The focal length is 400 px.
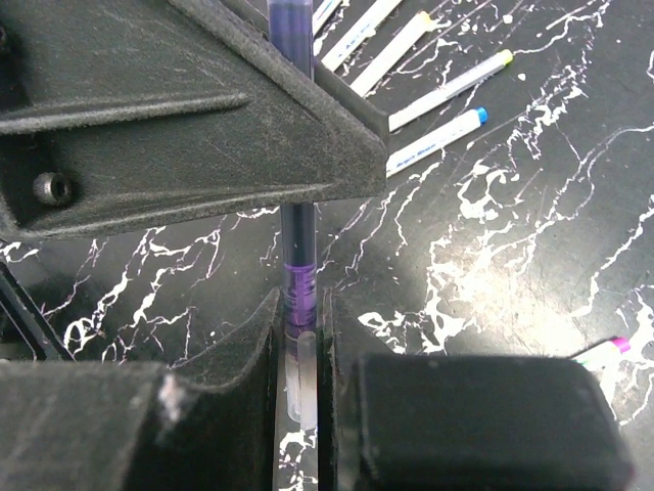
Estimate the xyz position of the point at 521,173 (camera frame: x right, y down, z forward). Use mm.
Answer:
(134, -52, 276)

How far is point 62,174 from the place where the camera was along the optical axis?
0.09 metres

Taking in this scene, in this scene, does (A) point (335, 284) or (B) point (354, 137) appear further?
(A) point (335, 284)

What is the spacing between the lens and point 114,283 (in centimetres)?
36.0

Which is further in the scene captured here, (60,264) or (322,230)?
(60,264)

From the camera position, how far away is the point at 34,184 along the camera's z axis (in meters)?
0.08

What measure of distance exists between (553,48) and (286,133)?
287 mm

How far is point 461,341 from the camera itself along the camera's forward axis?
270 mm

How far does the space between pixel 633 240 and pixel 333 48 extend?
255 mm

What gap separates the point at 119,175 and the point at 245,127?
3.0 cm

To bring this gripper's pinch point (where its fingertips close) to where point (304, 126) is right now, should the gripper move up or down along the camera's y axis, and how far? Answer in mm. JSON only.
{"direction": "up", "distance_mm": 42}

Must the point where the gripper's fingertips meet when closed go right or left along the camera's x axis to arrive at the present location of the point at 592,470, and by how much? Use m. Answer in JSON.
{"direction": "right", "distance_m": 0.028}

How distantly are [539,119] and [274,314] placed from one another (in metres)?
0.26

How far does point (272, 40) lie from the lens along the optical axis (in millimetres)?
84

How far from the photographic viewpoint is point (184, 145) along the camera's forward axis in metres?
0.09

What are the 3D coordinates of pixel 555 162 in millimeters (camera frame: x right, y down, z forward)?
(155, -59, 271)

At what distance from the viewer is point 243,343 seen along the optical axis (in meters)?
0.09

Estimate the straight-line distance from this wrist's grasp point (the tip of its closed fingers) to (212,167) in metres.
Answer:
0.07

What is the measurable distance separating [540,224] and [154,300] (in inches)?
12.09

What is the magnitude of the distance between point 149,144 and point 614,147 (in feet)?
0.95

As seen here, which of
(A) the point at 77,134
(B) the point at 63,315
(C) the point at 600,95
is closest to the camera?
(A) the point at 77,134

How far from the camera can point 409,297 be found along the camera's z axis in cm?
28.4

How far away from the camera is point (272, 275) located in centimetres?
31.7

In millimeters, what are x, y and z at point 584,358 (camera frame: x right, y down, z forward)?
(158, 67, 245)

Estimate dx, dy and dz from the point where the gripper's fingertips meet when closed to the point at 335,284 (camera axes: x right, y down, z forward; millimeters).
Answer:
(14, 10, 152)

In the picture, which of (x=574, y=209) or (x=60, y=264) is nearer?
(x=574, y=209)

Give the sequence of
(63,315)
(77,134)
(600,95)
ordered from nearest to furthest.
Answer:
(77,134)
(600,95)
(63,315)
